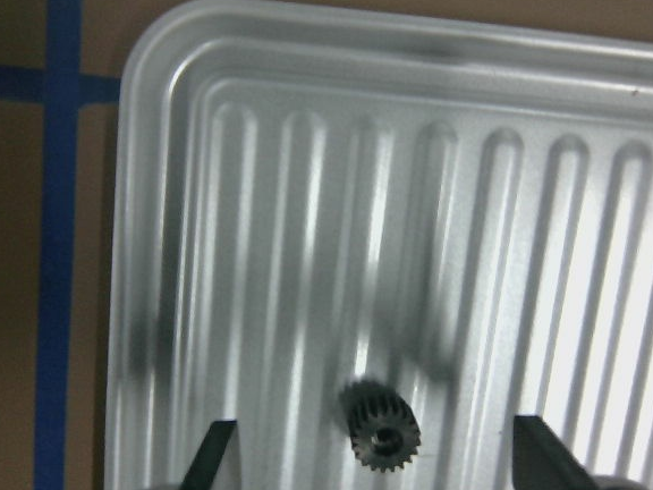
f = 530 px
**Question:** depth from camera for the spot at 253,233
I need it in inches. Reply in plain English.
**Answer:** Relative to the camera, the spot at 253,233 sits at a depth of 6.4 inches.

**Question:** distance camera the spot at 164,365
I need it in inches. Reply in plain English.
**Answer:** The spot at 164,365 lies at roughly 6.6 inches from the camera.

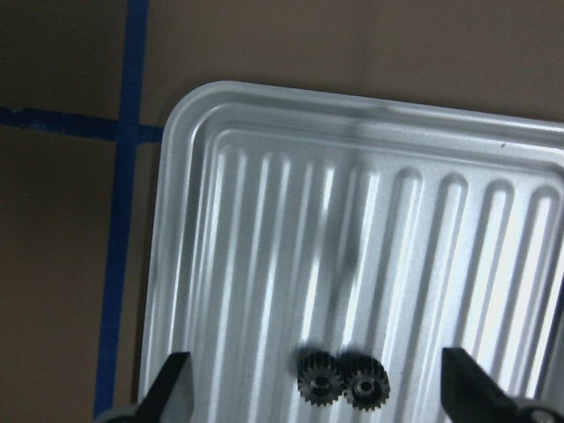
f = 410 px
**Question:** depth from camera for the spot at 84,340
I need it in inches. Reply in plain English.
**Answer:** Relative to the camera, the spot at 84,340 sits at a depth of 8.2 inches.

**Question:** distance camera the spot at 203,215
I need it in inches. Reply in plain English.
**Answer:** The spot at 203,215 lies at roughly 7.6 inches from the camera.

